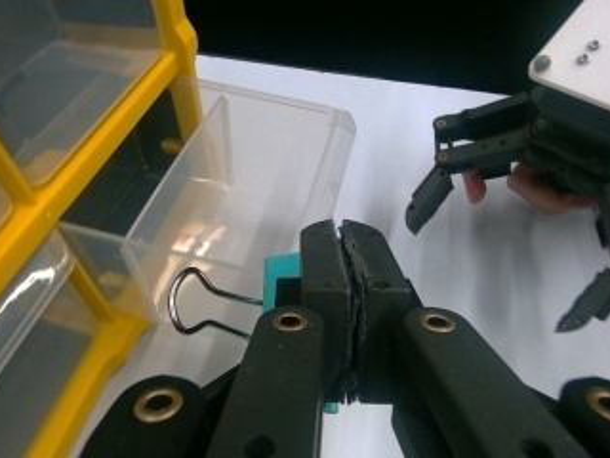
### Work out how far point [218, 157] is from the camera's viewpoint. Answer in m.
0.254

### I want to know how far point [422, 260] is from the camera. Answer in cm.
29.4

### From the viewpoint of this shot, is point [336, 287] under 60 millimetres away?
no

